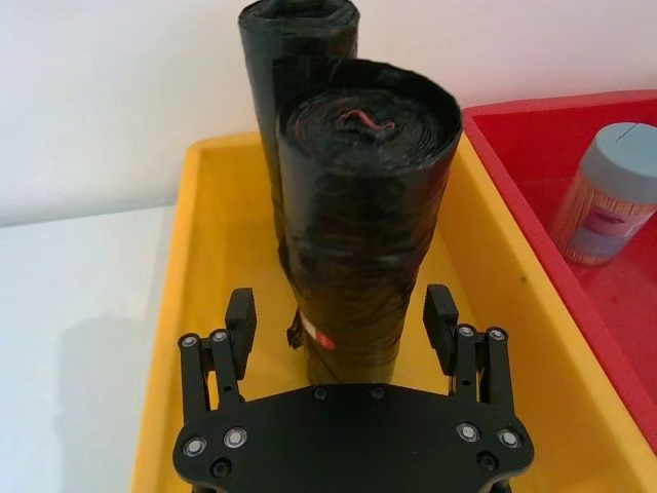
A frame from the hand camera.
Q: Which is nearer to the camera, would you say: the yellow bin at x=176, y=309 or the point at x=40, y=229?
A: yellow bin at x=176, y=309
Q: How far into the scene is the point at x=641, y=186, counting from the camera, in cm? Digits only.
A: 22.2
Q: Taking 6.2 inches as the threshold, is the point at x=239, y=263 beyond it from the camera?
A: Yes
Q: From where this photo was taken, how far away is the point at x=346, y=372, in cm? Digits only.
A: 18.0
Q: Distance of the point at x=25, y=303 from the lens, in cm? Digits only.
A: 27.6
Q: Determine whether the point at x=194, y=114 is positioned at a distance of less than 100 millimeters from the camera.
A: No
